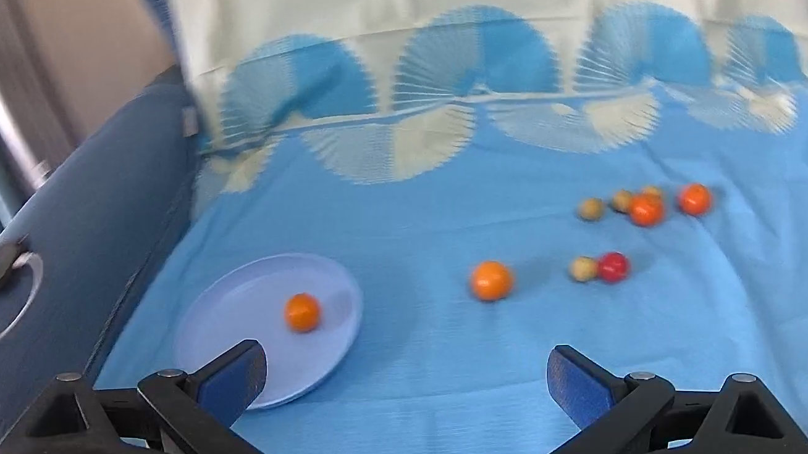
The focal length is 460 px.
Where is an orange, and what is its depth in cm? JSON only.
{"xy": [300, 308], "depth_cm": 41.6}
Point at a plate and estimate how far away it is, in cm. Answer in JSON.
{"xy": [242, 305], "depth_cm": 46.7}
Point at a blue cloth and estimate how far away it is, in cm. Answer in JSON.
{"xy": [787, 286], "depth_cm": 34.3}
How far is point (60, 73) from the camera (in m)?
0.841
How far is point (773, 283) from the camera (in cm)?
35.1
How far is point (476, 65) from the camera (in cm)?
67.6
